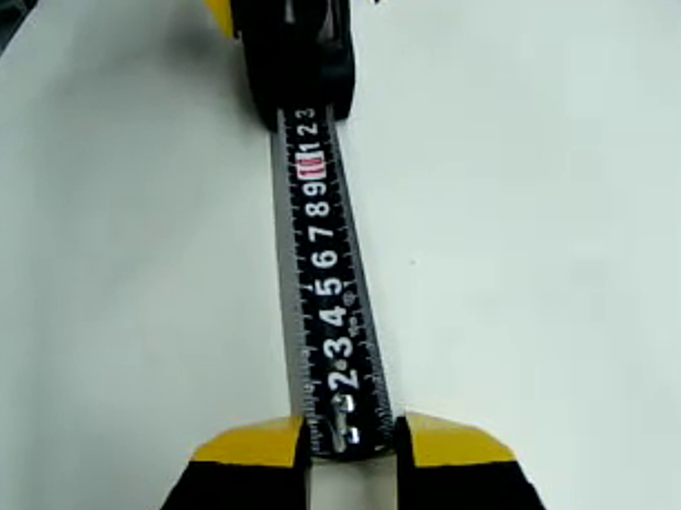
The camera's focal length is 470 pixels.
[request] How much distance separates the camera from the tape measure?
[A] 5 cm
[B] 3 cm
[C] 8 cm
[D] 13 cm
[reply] [D]
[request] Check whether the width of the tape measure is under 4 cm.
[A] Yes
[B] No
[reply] [A]
